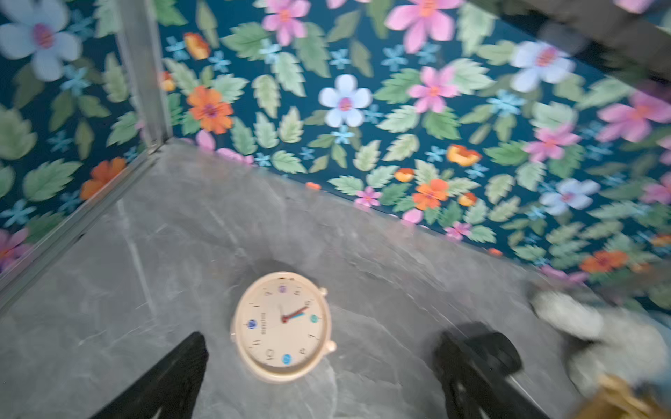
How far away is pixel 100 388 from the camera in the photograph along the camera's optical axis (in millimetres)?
236

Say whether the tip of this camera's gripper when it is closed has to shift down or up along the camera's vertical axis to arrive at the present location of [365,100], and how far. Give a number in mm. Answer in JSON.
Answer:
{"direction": "up", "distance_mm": 234}

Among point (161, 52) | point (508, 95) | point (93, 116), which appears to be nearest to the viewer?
point (93, 116)

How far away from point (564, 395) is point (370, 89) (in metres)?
0.602

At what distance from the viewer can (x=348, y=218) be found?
1.653 ft

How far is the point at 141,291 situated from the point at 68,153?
220 mm

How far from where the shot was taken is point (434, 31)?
1.130 feet

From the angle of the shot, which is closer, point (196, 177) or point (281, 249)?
point (281, 249)

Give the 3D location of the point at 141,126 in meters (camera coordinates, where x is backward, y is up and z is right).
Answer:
(-0.440, 0.148, -0.344)

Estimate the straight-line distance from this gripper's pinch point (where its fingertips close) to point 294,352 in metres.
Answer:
0.227

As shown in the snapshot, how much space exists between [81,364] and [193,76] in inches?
16.67

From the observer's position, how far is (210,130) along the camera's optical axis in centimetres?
49.6

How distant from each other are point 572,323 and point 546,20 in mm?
508

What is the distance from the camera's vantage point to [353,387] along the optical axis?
0.310 metres

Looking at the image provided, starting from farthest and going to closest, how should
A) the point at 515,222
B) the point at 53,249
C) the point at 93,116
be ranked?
1. the point at 515,222
2. the point at 93,116
3. the point at 53,249

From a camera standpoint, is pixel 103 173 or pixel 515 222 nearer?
pixel 103 173

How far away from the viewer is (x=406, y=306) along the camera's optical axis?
0.415 m

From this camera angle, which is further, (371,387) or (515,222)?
(515,222)

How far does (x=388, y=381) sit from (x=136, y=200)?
462 mm

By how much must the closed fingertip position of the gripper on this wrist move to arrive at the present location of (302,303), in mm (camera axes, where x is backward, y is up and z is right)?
(-234, -72, -32)

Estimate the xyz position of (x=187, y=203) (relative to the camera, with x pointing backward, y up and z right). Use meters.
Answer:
(-0.403, 0.011, -0.234)

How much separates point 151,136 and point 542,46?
67.5cm

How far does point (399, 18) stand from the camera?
340 millimetres

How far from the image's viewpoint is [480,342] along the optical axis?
0.371 m

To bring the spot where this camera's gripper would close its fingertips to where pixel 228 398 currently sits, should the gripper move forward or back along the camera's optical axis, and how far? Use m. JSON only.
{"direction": "forward", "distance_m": 0.168}

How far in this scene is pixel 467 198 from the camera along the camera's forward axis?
0.516 m

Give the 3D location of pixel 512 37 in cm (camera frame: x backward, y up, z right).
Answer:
(-33.6, 23.3, 27.1)
